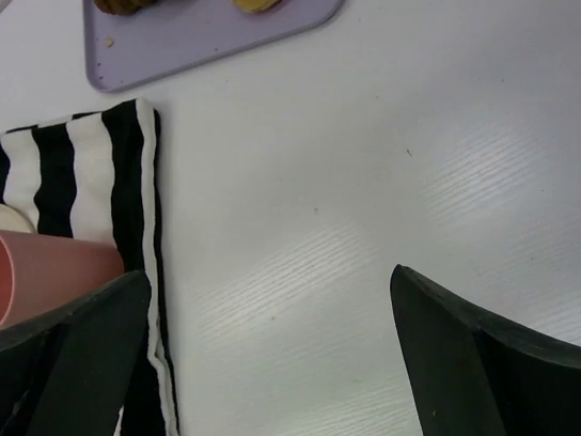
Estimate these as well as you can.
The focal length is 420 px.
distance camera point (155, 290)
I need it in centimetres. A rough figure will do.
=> 41 centimetres
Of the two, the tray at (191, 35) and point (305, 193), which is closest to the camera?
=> point (305, 193)
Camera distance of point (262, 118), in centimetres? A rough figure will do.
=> 39 centimetres
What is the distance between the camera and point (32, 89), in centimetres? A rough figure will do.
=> 52 centimetres
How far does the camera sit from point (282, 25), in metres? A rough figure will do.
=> 0.39 metres
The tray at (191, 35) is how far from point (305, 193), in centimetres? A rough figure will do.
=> 21 centimetres
